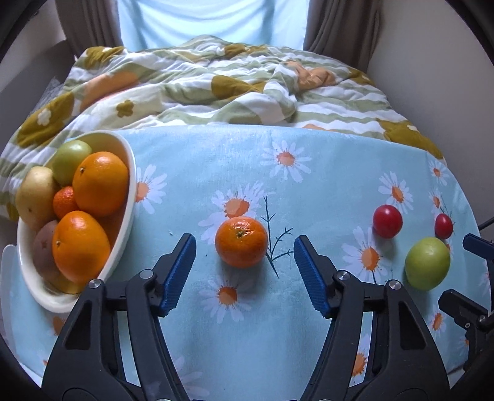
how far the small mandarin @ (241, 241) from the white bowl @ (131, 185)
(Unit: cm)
9.4cm
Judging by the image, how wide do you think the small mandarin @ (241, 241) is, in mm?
36mm
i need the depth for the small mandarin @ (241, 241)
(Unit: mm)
118mm
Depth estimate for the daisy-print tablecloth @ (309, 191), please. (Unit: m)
0.174m
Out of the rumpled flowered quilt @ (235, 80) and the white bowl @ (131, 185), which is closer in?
the white bowl
